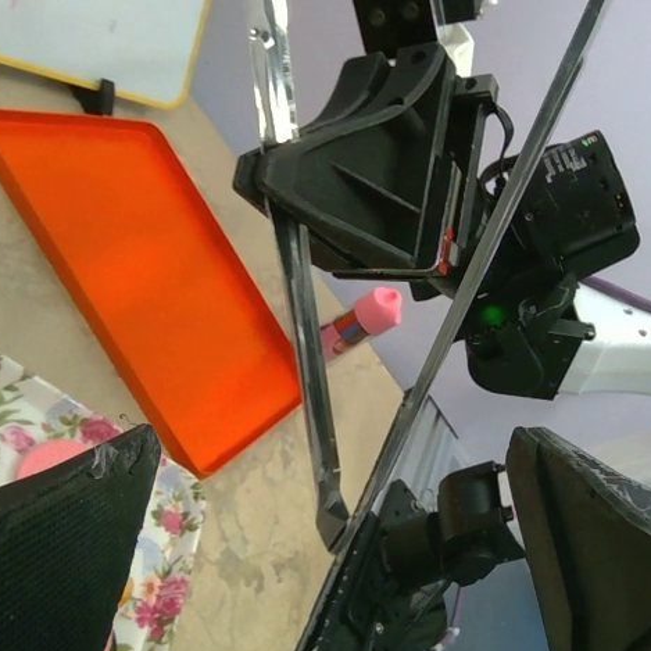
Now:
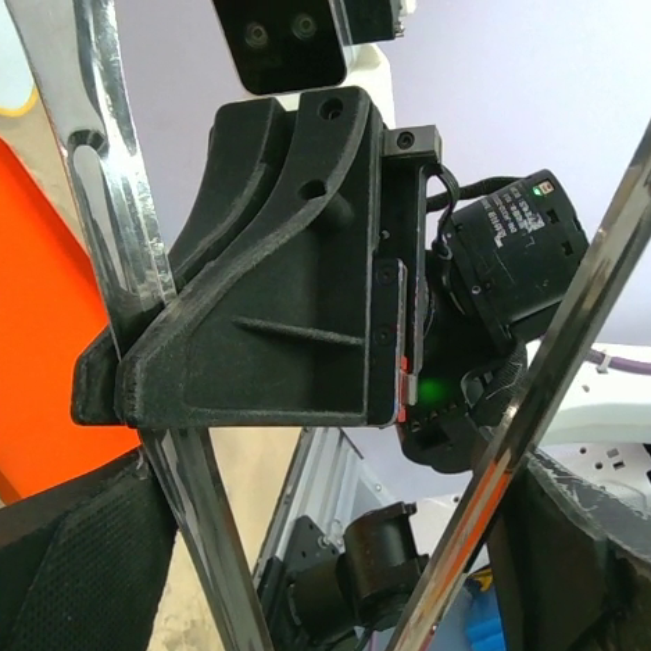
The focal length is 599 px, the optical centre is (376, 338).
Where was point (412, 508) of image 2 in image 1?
[501, 470]
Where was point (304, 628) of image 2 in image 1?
[394, 576]
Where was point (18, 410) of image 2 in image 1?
[164, 351]
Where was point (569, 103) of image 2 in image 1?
out of view
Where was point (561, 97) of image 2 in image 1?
out of view
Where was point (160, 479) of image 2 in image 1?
on the gripper
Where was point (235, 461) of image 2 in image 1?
[341, 416]
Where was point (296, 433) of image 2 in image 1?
[396, 405]
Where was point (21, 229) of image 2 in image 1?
[170, 204]
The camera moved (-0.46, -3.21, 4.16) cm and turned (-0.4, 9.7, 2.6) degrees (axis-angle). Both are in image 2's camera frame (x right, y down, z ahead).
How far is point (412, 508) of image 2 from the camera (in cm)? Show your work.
Same point in image 1: (501, 470)
Lens distortion: small
Without the rotation = (501, 470) rotated by (0.4, -9.7, -2.6) degrees = (403, 459)
Shift in y = 459 − 508 = -49 px
Pixels from centre = 459 − 338 = 121 px
Depth = (focal length × move down − pixels from centre × move ahead) ÷ shift = (599 × (-3.21) − 121 × 4.16) ÷ (-49) = (-1922.79 − 503.36) ÷ (-49) = -2426.15 ÷ (-49) = 49.5 cm
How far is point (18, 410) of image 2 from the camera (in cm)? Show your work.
Same point in image 1: (164, 351)
Lens distortion: small
Without the rotation = (164, 351) rotated by (0.4, -9.7, -2.6) degrees = (42, 360)
Shift in y = 360 − 410 = -50 px
Pixels from centre = 360 − 338 = 22 px
Depth = (focal length × move down − pixels from centre × move ahead) ÷ shift = (599 × (-3.21) − 22 × 4.16) ÷ (-50) = (-1922.79 − 91.52) ÷ (-50) = -2014.31 ÷ (-50) = 40.3 cm
